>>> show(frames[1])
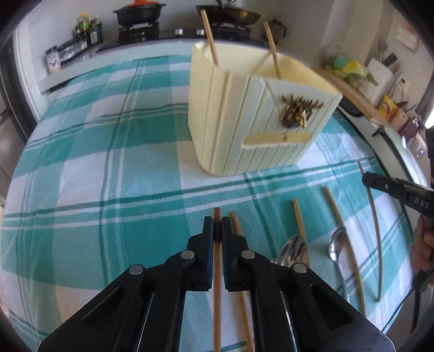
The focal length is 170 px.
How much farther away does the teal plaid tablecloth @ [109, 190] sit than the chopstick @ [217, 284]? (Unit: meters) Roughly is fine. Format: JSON {"result_m": 0.05}
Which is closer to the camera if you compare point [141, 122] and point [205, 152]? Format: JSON {"result": "point [205, 152]"}
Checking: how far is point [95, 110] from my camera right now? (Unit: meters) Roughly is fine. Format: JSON {"result_m": 0.25}
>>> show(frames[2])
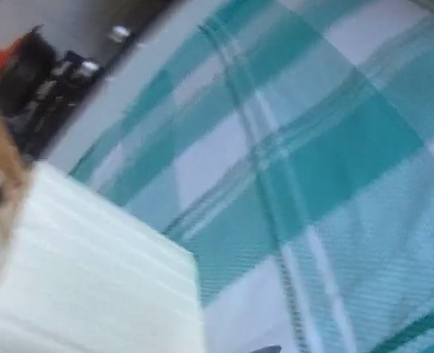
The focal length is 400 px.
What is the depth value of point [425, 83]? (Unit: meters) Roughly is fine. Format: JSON {"result_m": 0.21}
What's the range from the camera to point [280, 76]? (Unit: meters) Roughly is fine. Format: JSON {"result_m": 0.34}
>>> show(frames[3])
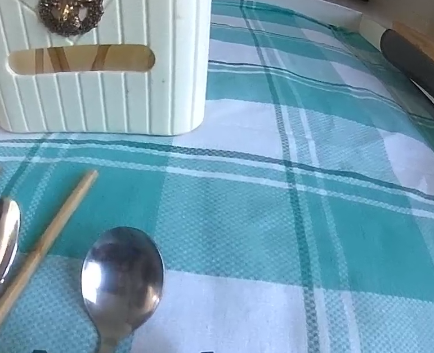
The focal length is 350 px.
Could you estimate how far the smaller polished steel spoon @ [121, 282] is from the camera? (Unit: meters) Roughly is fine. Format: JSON {"result_m": 0.13}
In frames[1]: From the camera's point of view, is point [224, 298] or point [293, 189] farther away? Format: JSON {"result": "point [293, 189]"}
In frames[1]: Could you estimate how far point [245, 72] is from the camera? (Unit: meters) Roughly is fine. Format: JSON {"result_m": 0.20}
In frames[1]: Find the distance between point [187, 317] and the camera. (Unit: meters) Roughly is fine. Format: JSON {"result_m": 0.11}
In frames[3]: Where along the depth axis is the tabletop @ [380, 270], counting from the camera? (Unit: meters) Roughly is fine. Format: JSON {"result_m": 0.18}
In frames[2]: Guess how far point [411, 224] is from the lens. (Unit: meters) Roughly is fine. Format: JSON {"result_m": 0.17}
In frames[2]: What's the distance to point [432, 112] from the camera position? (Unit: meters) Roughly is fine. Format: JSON {"result_m": 0.19}
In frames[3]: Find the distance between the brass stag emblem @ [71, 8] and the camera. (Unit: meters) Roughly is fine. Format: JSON {"result_m": 0.17}
